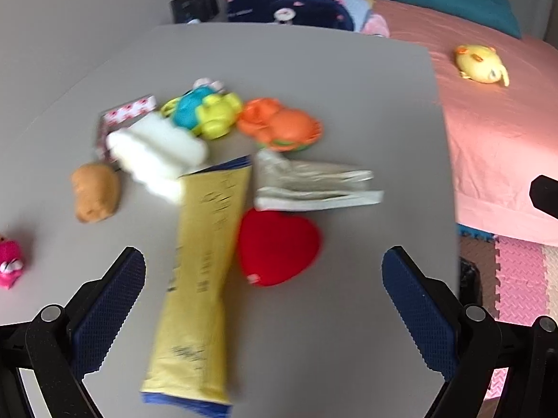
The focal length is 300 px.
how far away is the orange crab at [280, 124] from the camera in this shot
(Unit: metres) ~0.211 m
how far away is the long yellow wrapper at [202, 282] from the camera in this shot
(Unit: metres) ~0.131 m
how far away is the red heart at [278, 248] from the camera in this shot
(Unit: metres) ~0.152 m
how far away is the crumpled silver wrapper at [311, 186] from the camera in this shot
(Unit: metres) ~0.177 m
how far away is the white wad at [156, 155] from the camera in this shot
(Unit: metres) ~0.196 m
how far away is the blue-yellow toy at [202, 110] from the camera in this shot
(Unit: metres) ~0.231 m
